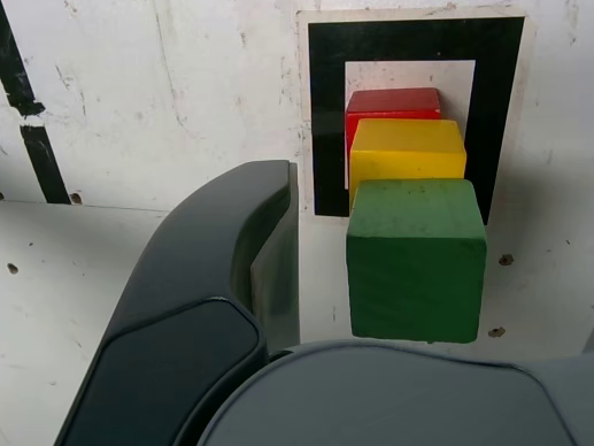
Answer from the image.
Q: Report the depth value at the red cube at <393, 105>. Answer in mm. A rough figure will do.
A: 202 millimeters.
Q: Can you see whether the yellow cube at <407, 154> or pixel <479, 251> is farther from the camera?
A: The yellow cube at <407, 154>.
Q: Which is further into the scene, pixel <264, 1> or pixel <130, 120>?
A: Pixel <130, 120>.
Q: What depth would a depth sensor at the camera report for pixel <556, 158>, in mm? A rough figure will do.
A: 228 millimeters.
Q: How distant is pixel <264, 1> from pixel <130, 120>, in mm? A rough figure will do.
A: 107 millimeters.
